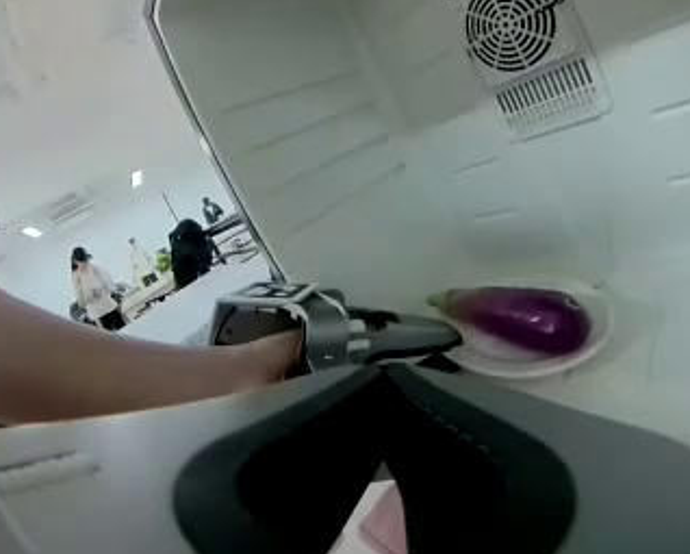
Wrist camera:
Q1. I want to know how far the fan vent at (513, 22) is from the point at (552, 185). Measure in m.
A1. About 0.154 m.

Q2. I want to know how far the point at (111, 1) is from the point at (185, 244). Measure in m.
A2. About 2.735 m.

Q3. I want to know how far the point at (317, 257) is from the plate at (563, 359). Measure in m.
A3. About 0.235 m.

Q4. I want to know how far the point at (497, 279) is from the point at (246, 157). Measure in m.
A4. About 0.313 m.

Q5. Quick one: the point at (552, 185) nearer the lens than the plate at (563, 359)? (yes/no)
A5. No.

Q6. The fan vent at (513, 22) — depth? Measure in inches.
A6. About 7.6 in.

